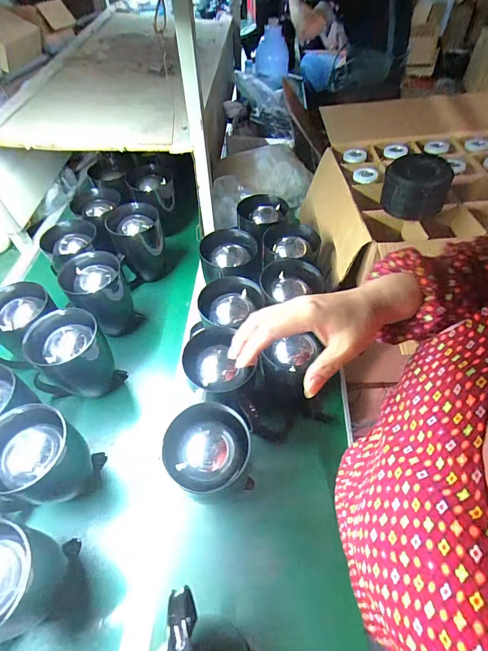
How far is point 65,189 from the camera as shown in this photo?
3.942 feet

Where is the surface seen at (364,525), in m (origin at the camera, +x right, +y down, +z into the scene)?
(0.100, 0.165, 0.287)

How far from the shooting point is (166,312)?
36.02 inches

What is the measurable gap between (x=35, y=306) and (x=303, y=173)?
89.0 cm

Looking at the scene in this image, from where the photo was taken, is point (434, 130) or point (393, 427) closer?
point (393, 427)

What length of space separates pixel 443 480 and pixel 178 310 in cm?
77.5

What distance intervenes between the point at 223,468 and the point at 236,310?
28.8cm

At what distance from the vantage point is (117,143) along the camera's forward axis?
0.82 meters

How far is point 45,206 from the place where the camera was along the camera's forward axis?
1.10 meters

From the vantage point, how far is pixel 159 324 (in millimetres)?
910

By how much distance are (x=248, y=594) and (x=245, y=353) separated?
42.5 centimetres

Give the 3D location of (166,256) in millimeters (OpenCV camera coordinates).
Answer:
(-229, -205, 1021)

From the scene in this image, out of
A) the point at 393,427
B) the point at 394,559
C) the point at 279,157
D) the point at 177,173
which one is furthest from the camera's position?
the point at 279,157

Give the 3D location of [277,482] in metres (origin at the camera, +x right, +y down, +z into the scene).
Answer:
(0.061, 0.284, 0.625)

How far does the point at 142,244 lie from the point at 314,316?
0.67 metres

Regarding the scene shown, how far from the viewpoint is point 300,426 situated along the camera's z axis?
67.4 cm

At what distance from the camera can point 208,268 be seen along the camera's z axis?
0.75 meters

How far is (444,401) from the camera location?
0.28 meters

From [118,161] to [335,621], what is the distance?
3.889ft

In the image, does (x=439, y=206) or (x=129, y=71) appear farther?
(x=129, y=71)

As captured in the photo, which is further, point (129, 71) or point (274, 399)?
point (129, 71)

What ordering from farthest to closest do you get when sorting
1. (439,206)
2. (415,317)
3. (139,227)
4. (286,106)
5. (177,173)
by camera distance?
1. (286,106)
2. (177,173)
3. (139,227)
4. (439,206)
5. (415,317)

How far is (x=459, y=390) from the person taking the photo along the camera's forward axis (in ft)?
0.88
